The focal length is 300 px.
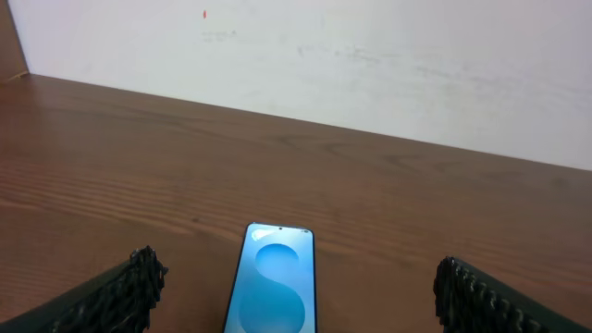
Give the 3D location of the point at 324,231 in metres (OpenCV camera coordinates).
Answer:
(0.030, 0.075, 0.349)

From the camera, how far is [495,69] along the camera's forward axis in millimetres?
548

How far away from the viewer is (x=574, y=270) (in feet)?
1.192

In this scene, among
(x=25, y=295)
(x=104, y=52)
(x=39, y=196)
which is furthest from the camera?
(x=104, y=52)

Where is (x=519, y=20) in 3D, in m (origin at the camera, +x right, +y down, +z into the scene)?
(0.376, -0.249, 0.506)

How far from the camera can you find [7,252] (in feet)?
0.859

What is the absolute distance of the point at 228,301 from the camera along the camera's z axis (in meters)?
0.258

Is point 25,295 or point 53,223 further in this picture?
point 53,223

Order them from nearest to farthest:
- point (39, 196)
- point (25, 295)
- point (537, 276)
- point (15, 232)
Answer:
point (25, 295), point (15, 232), point (39, 196), point (537, 276)

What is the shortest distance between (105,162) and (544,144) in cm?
80.5

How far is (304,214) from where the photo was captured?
14.59 inches

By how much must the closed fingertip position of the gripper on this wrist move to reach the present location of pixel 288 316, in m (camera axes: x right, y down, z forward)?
(-0.008, 0.090, 0.151)

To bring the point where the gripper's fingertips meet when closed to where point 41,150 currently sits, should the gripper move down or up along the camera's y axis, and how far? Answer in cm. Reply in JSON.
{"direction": "up", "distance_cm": 5.5}

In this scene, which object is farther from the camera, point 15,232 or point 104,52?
point 104,52

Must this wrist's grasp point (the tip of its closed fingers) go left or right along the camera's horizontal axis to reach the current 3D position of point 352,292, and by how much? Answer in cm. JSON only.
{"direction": "right", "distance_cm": 5.3}

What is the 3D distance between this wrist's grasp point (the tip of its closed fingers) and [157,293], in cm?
4.8

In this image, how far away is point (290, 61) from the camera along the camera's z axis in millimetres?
554

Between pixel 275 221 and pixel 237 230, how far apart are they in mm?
46

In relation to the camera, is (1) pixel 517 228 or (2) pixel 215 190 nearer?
(2) pixel 215 190

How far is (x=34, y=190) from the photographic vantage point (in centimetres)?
32.9

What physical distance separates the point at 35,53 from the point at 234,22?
39.0cm

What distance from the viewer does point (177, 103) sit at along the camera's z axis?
1.907 feet

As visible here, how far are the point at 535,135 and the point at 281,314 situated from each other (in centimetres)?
65.0

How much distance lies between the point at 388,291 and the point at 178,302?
0.632 ft

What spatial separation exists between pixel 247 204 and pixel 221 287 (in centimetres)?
11.6

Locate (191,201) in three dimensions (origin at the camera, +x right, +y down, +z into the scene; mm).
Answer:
(-126, 41, 355)

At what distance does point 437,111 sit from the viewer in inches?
23.42
